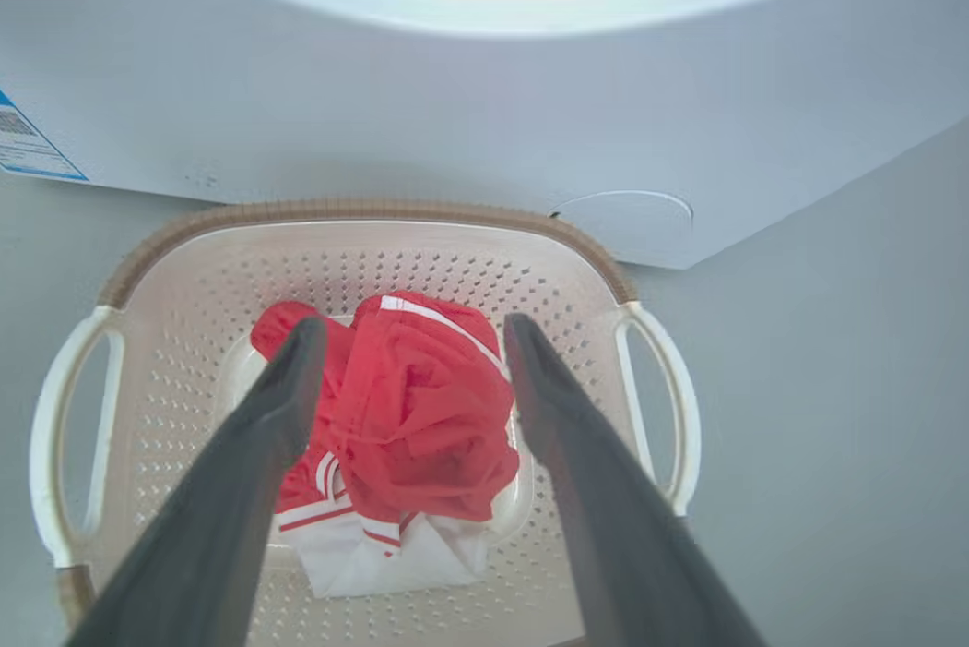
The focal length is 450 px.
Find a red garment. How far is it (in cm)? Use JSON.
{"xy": [414, 403], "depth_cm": 25.4}
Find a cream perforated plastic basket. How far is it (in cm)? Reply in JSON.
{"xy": [324, 253], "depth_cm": 29.1}
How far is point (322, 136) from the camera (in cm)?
27.9
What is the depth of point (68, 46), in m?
0.227
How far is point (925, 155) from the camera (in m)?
0.563
